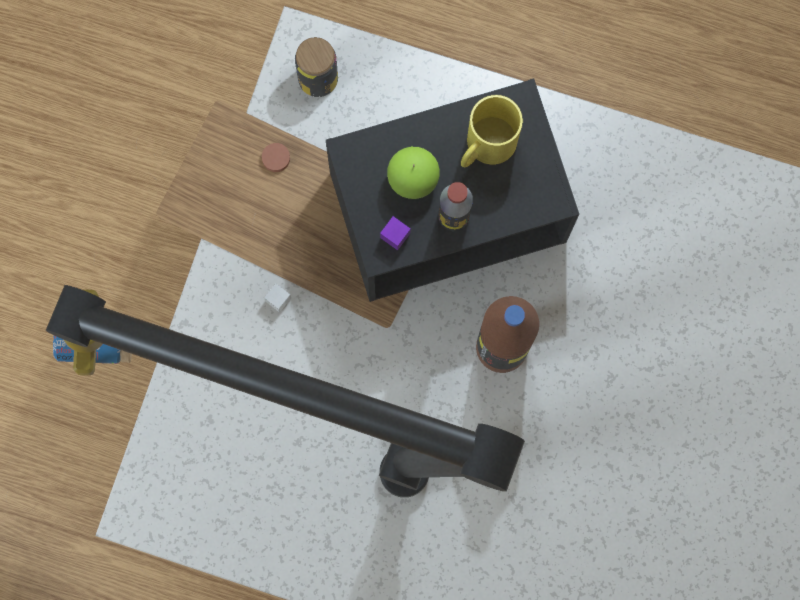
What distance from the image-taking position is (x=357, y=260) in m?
2.927

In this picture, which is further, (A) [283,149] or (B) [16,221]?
(B) [16,221]

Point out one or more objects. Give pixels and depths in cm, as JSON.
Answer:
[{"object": "bottle", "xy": [507, 334], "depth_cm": 266.0}]

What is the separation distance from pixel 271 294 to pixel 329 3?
119.4cm

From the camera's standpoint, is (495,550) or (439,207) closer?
(439,207)

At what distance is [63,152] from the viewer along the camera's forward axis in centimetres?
383.7

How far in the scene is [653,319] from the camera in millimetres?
2939

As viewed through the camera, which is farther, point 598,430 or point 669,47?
point 669,47

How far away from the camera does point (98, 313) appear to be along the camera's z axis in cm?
239.4

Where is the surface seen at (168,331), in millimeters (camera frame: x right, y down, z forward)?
(-317, 43, 2364)

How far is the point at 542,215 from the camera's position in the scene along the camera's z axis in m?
2.753

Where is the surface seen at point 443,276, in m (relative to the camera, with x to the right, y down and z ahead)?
(0.074, -0.040, 2.938)

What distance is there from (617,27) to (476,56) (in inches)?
12.83

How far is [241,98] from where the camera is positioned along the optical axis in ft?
12.670

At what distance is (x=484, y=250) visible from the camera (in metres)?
2.947

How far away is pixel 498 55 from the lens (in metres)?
3.883

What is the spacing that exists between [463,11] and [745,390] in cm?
134.5

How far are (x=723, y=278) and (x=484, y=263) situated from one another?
41.0cm
